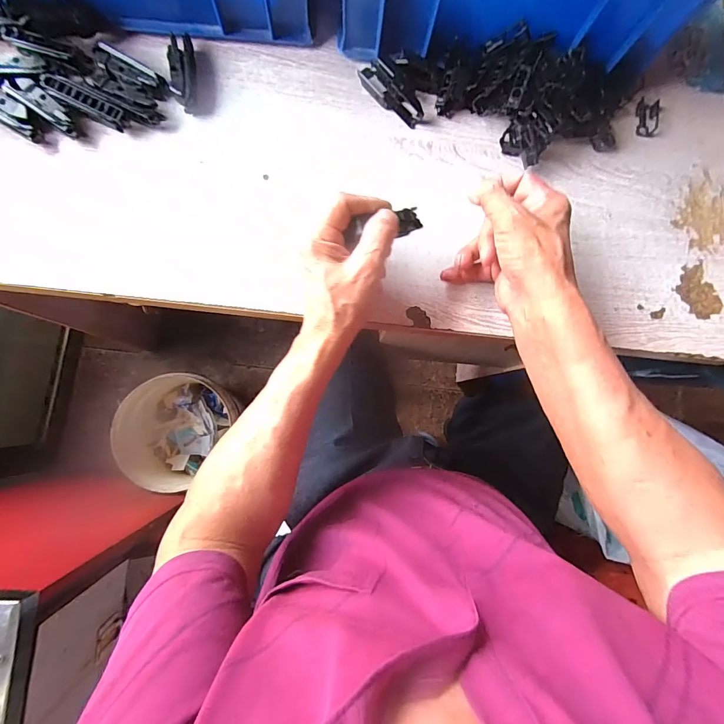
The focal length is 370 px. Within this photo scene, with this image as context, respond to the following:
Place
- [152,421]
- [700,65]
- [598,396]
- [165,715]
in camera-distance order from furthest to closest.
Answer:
[152,421], [700,65], [598,396], [165,715]

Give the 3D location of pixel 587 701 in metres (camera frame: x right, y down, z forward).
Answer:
(0.107, 0.162, 0.176)

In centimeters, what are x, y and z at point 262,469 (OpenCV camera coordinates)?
(-8.5, 9.2, 31.7)

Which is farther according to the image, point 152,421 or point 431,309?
point 152,421

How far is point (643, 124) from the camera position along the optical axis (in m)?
0.413

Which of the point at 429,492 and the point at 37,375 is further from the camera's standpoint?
the point at 37,375

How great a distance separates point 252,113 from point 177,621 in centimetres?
44.9

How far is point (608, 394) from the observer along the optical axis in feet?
0.895

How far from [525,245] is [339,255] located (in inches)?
5.62

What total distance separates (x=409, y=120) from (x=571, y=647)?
1.513 feet

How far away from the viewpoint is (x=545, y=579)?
0.266 m

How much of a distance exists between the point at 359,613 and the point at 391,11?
1.681ft

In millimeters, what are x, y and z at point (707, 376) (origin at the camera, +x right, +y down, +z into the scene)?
(415, 17, 445)

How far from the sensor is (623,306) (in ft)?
1.266

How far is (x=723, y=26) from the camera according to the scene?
433mm

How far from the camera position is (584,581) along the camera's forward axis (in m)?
0.267

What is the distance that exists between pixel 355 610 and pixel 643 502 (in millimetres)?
214

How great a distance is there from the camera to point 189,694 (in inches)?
7.97

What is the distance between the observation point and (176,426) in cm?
95.8

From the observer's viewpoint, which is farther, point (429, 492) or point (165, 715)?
point (429, 492)

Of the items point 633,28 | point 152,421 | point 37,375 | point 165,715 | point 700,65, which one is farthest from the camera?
point 37,375

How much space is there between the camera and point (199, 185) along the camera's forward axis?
37.6 centimetres

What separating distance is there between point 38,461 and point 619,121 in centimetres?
148.8
